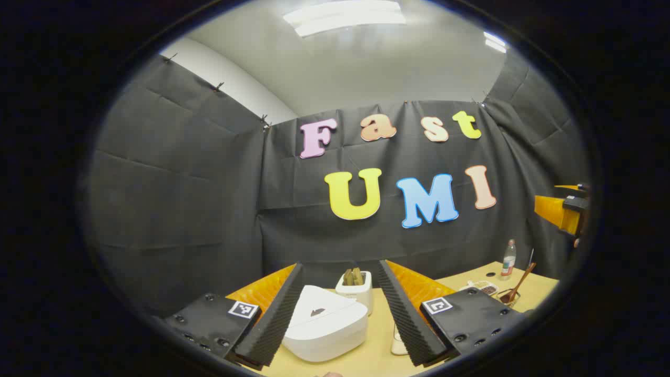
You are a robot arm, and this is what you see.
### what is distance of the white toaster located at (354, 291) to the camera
Its depth is about 20.1 in.

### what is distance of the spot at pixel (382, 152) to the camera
Its depth is about 40.8 in.

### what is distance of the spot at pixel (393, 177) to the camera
Its depth is about 38.3 in.

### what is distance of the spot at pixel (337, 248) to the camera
Its depth is about 36.9 in.

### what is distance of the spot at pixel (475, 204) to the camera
Its depth is about 29.7 in.

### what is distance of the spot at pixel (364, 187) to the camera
Its depth is about 39.6 in.

